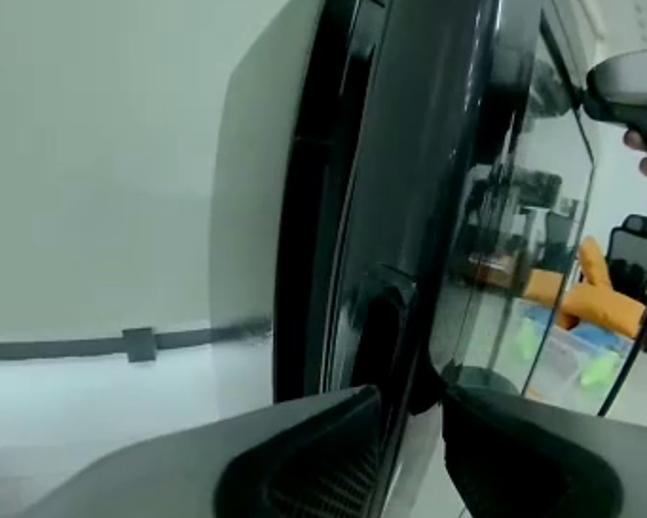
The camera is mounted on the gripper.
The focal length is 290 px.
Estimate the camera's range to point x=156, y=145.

about 60 cm

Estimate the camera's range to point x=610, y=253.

about 154 cm

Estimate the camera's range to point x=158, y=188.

about 64 cm

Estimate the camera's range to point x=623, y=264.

about 143 cm

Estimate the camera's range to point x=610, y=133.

about 139 cm

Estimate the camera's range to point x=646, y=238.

about 126 cm

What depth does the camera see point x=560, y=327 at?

about 141 cm

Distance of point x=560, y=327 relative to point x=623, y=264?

about 85 cm

